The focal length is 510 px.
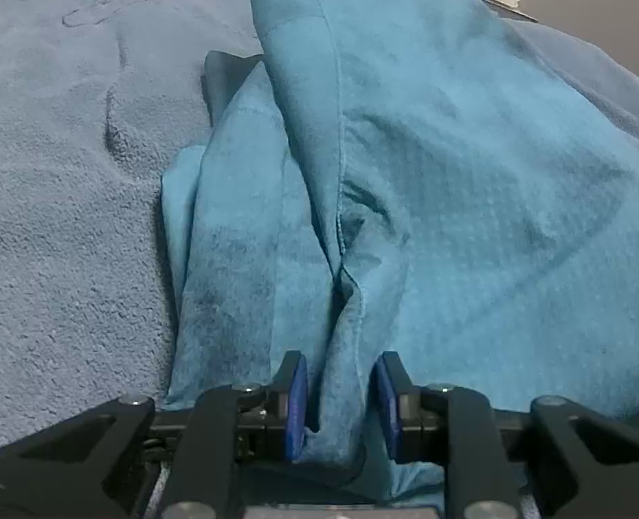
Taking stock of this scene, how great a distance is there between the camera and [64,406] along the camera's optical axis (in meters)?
0.172

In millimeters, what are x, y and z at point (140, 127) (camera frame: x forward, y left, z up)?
(303, 113, 83)

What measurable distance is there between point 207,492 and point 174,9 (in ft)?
1.919

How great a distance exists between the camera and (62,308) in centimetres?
20.8

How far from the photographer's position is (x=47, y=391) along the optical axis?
17.6 centimetres

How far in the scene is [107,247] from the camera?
0.234 meters

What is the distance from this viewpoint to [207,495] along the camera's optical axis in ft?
0.221

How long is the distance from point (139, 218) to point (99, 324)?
0.212 ft

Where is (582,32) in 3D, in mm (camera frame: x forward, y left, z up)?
(1784, -1093, 943)

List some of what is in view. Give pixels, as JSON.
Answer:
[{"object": "rumpled teal fabric garment", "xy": [450, 191]}]

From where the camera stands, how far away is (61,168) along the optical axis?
268mm

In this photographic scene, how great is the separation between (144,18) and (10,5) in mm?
183

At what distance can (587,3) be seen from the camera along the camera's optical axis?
1.700 metres

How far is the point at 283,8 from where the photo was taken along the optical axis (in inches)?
9.21

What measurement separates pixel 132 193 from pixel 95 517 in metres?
0.226
